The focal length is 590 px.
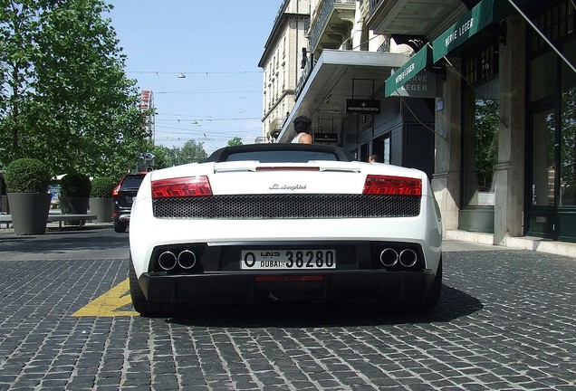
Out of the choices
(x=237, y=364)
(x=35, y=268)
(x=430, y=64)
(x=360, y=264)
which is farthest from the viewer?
(x=430, y=64)

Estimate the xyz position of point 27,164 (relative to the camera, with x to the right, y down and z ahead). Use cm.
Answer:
(-665, -80, 1517)

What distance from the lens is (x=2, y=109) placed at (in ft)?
47.9

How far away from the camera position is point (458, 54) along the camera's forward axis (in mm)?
13586

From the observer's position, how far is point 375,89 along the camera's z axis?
1938 centimetres

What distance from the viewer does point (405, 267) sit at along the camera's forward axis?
378 cm

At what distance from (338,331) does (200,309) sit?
1.26m

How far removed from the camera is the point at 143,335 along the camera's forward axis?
3779 mm

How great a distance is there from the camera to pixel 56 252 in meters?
10.0

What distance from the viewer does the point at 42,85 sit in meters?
14.7

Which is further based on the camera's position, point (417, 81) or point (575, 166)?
point (417, 81)

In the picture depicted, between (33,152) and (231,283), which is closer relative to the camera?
(231,283)

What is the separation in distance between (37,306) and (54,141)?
12278mm

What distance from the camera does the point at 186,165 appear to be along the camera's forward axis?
423cm

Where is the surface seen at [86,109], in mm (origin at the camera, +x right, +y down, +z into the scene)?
(-5570, -2391, 16422)

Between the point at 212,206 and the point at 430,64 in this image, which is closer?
the point at 212,206

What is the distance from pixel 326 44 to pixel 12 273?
25.0 m

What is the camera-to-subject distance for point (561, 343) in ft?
11.7

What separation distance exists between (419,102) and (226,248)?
44.5 ft

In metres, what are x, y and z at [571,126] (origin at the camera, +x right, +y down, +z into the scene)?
(4.48, -1.09, 9.37)

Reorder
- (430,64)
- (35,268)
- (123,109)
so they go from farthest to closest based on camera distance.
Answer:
(123,109), (430,64), (35,268)

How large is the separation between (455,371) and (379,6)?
12597 mm

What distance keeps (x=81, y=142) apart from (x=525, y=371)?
622 inches
